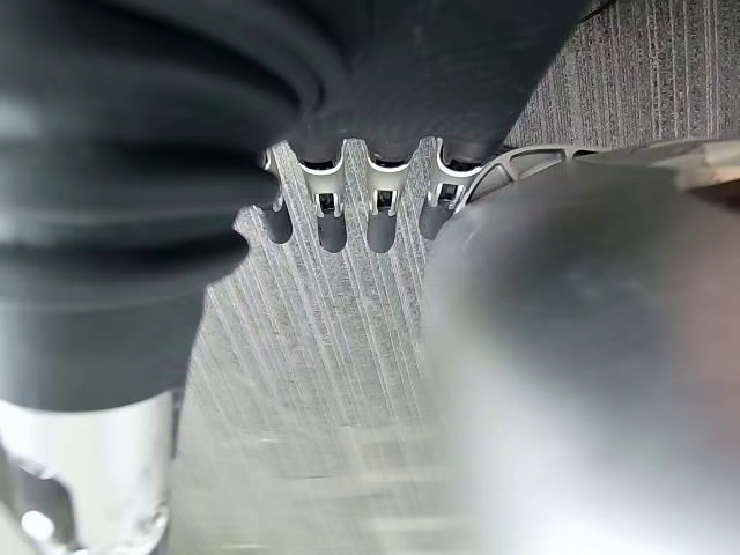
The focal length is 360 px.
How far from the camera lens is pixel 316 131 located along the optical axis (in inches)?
3.11

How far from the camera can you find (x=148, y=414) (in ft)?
0.220

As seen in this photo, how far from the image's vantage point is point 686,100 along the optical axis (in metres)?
0.520

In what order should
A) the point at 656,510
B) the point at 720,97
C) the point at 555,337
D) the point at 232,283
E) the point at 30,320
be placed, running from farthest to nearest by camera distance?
the point at 232,283 > the point at 720,97 > the point at 555,337 > the point at 656,510 > the point at 30,320

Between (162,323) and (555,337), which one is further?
(555,337)

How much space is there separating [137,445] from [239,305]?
2.647 feet

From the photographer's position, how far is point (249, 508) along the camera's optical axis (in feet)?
3.658

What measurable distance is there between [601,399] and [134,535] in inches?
5.51

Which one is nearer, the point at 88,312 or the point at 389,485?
the point at 88,312

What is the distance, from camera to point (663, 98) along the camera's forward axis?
526 millimetres

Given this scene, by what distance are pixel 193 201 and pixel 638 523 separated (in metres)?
0.148

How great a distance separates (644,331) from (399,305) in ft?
2.043

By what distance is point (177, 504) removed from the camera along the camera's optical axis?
1189mm

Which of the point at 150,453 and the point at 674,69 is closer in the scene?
the point at 150,453

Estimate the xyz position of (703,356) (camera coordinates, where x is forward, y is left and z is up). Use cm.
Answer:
(11.6, -11.3, -1.9)

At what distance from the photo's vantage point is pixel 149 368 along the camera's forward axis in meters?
0.062

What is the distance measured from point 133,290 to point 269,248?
2.423ft

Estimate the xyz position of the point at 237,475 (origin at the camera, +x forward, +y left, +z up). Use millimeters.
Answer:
(1070, 331, -522)

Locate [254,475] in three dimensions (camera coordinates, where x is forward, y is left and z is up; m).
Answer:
(1.053, 0.276, -0.514)

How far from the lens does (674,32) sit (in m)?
0.495

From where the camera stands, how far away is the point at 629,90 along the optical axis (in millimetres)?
532

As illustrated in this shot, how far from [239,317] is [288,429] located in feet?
1.082

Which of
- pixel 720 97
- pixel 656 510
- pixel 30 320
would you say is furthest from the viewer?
pixel 720 97
